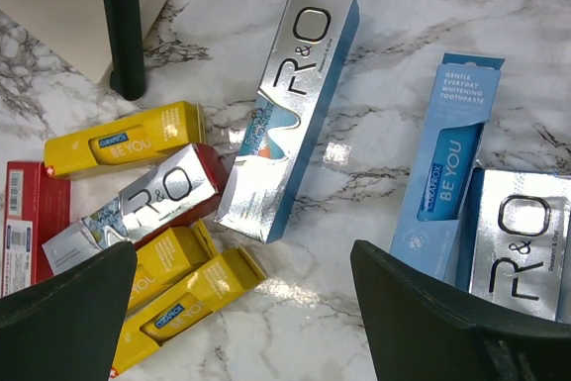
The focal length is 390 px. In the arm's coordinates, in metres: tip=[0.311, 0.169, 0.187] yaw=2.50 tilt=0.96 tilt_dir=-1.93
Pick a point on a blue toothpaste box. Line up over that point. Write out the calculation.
Blue toothpaste box: at (466, 82)
Spot straight below the gripper: (328, 231)
Offset right in the picture ≈ 0.096 m
Offset up in the picture ≈ 0.095 m
Picture right, in the arm's axes = (cos(yaw), sin(yaw)) = (cos(2.50), sin(2.50)) = (-0.801, 0.598)
Picture up, in the arm's axes = (-sin(yaw), cos(yaw)) = (-0.598, -0.801)
Move = offset right × picture right + offset up × picture up = 0.096 × (-0.801, 0.598) + 0.095 × (-0.598, -0.801) = (-0.134, -0.019) m
Target = tip + move = (0.311, 0.169) + (-0.134, -0.019) = (0.177, 0.150) m
Distance to move = √((-0.134)² + (-0.019)²) = 0.135 m
Lined up already (within 0.02 m)? 0.135 ≥ 0.02, so no
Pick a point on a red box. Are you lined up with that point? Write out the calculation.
Red box: at (38, 197)
Spot straight below the gripper: (328, 231)
Offset right in the picture ≈ -0.268 m
Offset up in the picture ≈ 0.032 m
Picture right, in the arm's axes = (cos(yaw), sin(yaw)) = (cos(2.50), sin(2.50)) = (-0.801, 0.598)
Picture up, in the arm's axes = (-sin(yaw), cos(yaw)) = (-0.598, -0.801)
Move = offset right × picture right + offset up × picture up = -0.268 × (-0.801, 0.598) + 0.032 × (-0.598, -0.801) = (0.196, -0.186) m
Target = tip + move = (0.311, 0.169) + (0.196, -0.186) = (0.507, -0.017) m
Distance to move = √(0.196² + (-0.186)²) = 0.270 m
Lined up (within 0.02 m)? 0.270 ≥ 0.02, so no
